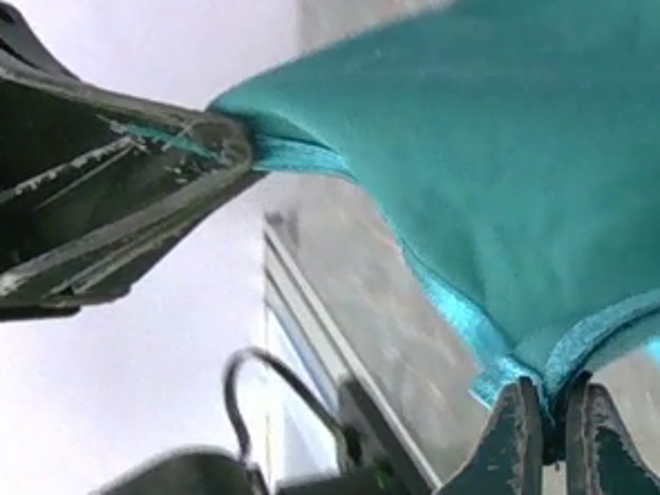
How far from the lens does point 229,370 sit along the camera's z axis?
2.678 feet

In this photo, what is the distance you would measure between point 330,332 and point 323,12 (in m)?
0.206

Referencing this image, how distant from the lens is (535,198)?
232 mm

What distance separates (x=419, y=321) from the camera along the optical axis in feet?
1.628

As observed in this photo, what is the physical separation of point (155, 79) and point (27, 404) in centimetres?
27.1

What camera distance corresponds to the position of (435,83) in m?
0.270

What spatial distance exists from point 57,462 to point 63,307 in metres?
0.538

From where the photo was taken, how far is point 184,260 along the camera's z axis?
798 mm

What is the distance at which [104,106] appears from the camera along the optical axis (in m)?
0.289

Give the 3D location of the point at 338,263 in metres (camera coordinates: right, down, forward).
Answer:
(0.008, 0.010, 0.623)

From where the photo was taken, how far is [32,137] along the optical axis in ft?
0.988

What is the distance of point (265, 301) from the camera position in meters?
0.832

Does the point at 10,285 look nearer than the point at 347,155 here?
No

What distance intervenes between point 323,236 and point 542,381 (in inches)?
19.87

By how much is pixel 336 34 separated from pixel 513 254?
14.62 inches

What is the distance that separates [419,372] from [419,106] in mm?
264

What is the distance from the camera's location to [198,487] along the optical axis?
0.495 meters

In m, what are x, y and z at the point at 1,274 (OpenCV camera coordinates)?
(-0.086, 0.008, 0.292)

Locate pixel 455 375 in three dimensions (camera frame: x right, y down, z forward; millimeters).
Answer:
(60, 61, 461)
